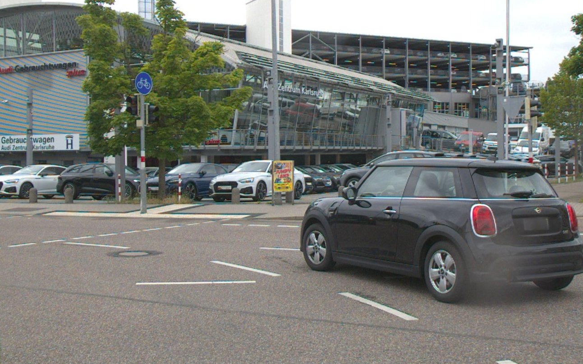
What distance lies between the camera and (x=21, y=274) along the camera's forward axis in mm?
9279

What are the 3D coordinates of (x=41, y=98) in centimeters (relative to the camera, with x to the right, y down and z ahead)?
(-1736, -552, 5046)

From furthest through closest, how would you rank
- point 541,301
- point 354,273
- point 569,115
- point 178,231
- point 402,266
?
1. point 569,115
2. point 178,231
3. point 354,273
4. point 402,266
5. point 541,301

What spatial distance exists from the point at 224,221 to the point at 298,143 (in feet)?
114

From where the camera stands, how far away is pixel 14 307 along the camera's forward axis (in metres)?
7.35

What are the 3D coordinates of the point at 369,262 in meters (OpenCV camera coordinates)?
(0.92, 0.90, 8.62)

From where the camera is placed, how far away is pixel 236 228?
15.9 metres

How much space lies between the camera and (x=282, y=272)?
31.3ft

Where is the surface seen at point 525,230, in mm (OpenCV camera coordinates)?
(2206, 434, 6916)

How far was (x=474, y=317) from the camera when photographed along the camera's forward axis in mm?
6728

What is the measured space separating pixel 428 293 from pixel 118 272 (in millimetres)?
4016

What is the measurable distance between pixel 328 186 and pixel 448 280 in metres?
34.4

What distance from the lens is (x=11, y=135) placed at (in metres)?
52.0

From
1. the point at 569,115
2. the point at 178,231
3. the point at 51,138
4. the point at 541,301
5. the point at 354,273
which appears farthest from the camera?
the point at 51,138

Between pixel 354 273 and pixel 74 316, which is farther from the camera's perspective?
pixel 354 273

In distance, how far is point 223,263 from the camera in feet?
33.7

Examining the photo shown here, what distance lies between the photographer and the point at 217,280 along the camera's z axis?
8794 millimetres

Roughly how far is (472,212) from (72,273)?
5126 mm

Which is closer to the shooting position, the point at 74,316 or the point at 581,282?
the point at 74,316

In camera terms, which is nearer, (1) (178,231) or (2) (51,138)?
(1) (178,231)

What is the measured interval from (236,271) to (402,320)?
3297 millimetres

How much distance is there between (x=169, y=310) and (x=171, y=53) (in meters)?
15.5

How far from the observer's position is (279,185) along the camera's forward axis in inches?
846
